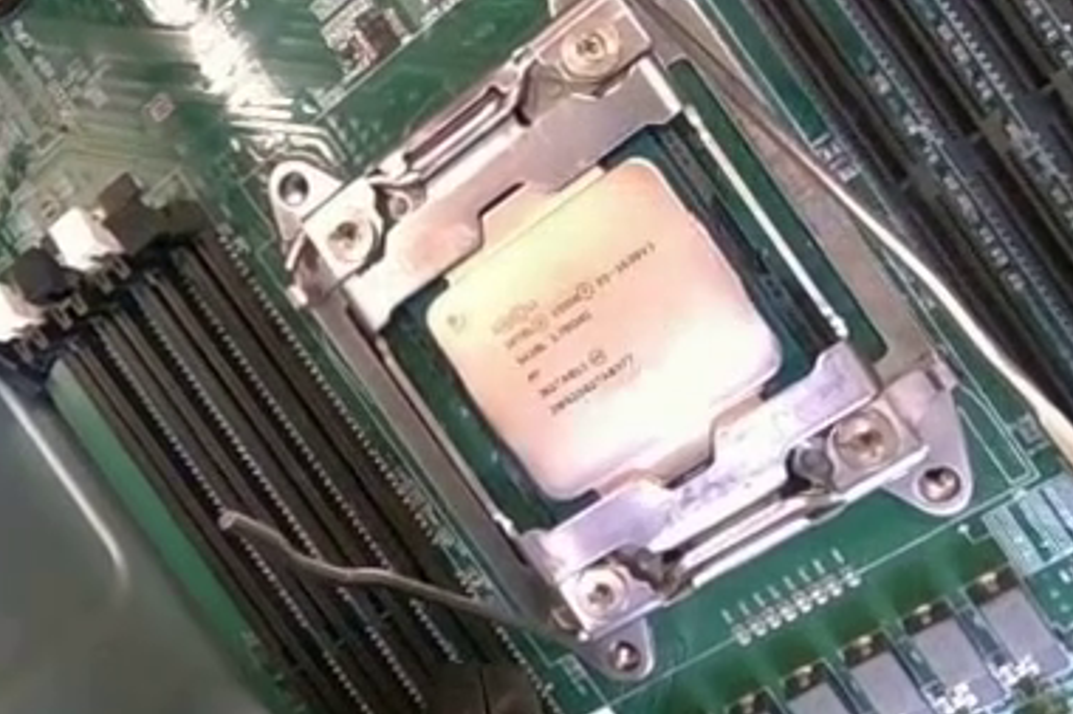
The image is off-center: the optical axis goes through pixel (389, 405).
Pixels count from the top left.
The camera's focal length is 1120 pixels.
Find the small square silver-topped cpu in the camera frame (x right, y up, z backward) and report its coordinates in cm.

3.2, 1.1, -16.6

